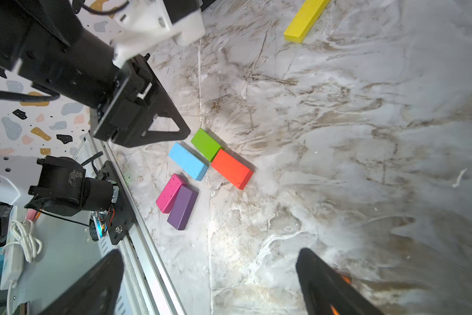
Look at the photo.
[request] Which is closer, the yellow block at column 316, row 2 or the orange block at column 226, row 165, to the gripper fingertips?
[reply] orange block
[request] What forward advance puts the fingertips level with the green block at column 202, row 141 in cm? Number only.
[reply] 22.3
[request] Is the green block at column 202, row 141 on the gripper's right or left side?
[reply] left
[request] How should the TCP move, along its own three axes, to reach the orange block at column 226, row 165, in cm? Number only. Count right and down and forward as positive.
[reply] (2.1, 4.8, 17.3)
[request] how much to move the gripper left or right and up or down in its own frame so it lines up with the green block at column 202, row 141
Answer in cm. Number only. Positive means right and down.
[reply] (-1.6, 3.4)
